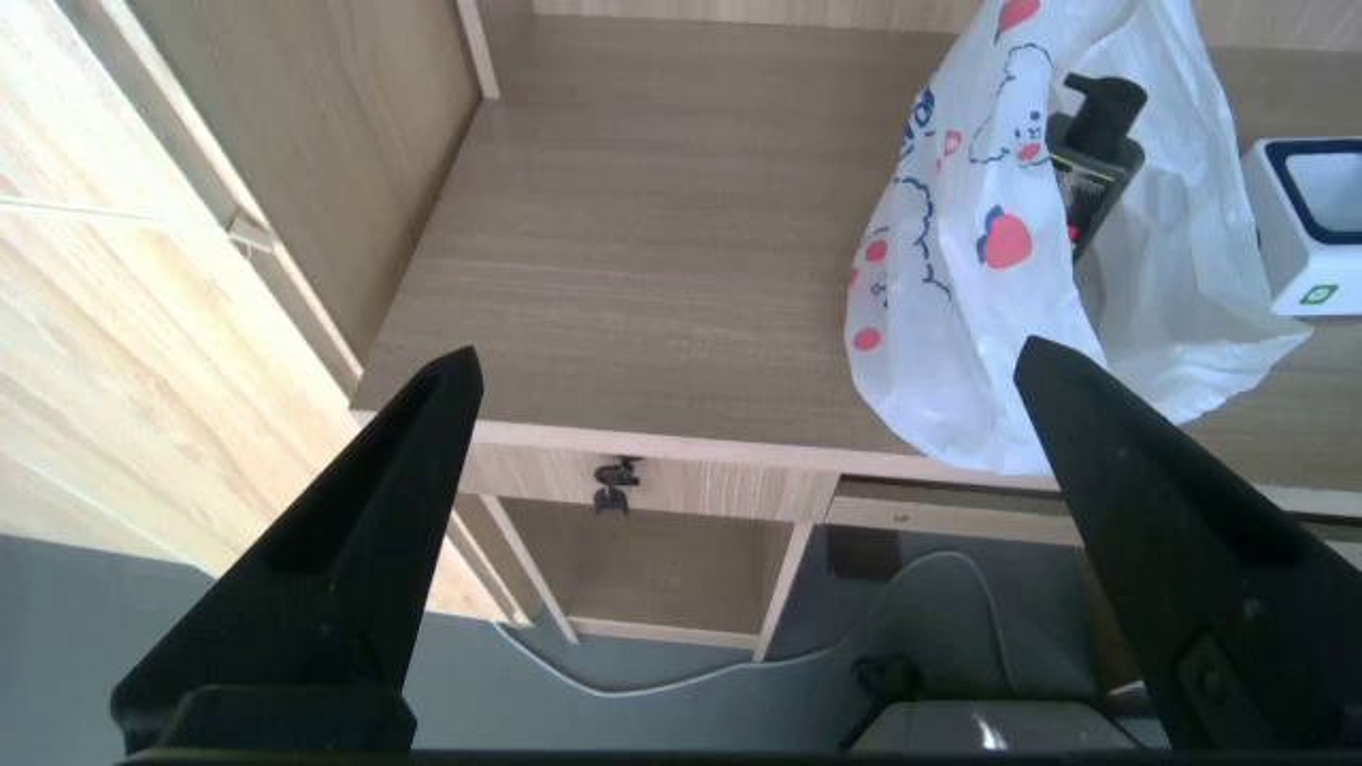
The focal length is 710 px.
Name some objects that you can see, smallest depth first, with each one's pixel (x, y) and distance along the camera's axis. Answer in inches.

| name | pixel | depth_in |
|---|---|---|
| white plastic bag | [965, 256] | 14.2 |
| black pump bottle | [1092, 152] | 16.9 |
| white electronic device | [1305, 194] | 18.6 |

